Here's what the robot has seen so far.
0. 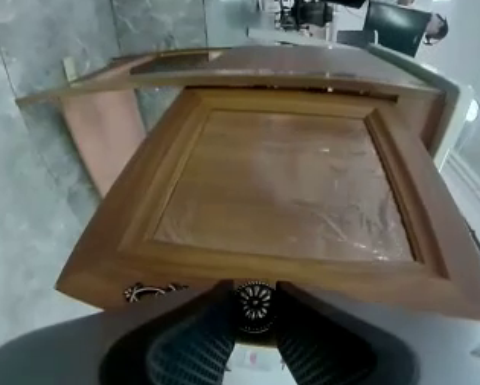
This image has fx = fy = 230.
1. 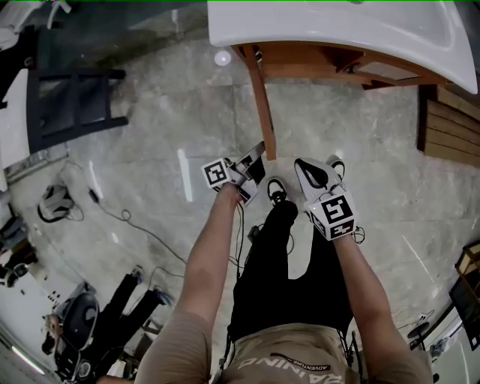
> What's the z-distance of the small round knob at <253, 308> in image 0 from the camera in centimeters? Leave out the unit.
10
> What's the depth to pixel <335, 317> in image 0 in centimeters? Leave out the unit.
7
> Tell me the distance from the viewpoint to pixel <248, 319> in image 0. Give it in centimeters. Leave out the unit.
10
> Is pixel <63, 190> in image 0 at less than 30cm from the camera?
nope
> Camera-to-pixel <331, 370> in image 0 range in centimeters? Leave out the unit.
6
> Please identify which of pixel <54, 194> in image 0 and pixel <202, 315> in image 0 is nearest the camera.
pixel <202, 315> in image 0
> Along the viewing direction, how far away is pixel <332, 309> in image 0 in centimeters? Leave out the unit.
7
